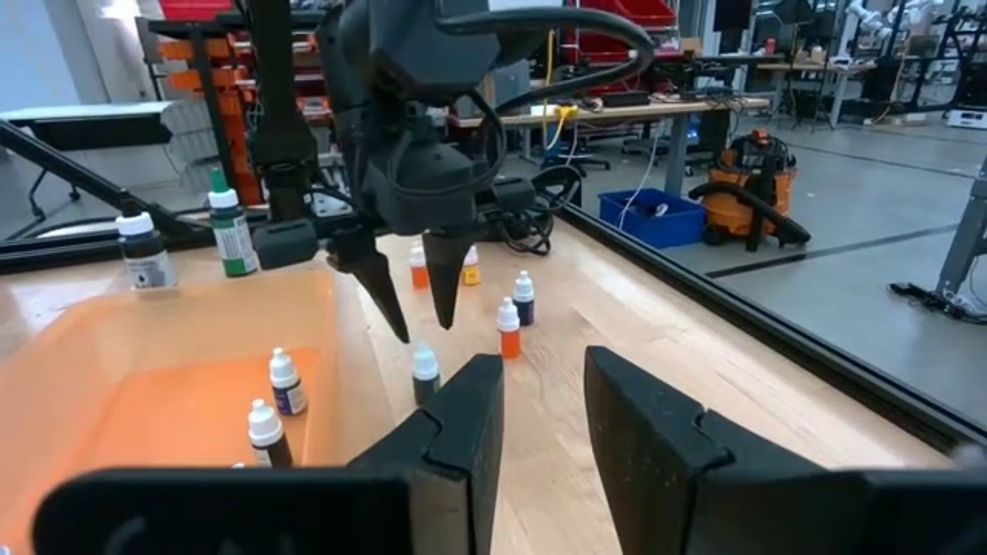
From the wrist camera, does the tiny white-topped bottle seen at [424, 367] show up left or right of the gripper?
left

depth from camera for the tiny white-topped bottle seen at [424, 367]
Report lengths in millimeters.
337

